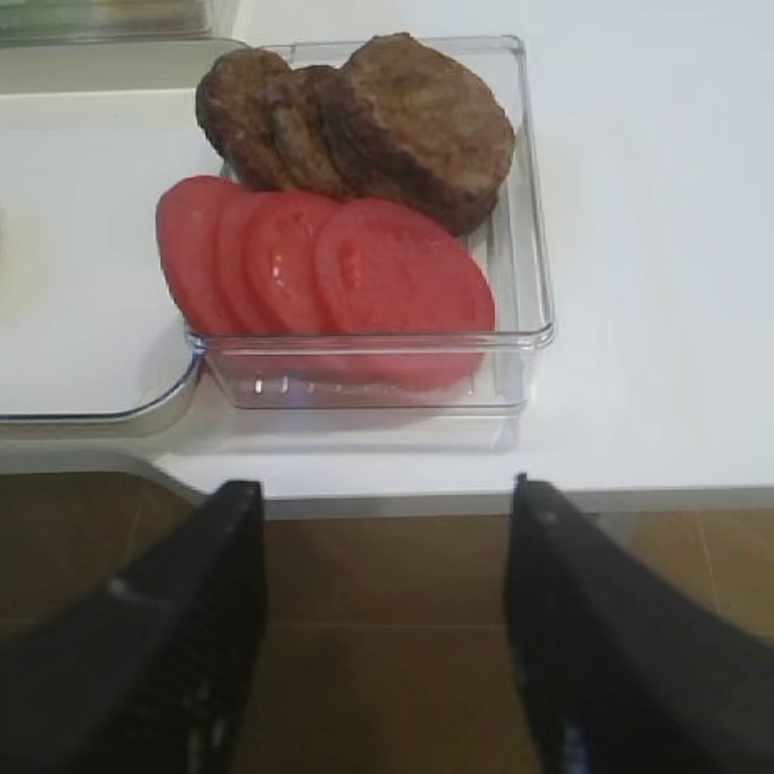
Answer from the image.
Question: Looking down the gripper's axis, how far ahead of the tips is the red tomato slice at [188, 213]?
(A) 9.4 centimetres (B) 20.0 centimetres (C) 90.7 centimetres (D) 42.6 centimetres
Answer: B

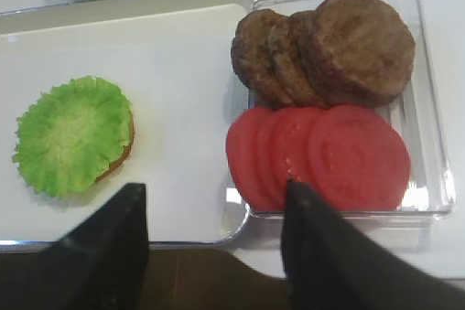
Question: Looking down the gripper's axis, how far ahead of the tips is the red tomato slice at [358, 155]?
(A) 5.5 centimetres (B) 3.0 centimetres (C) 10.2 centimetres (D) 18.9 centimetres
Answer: D

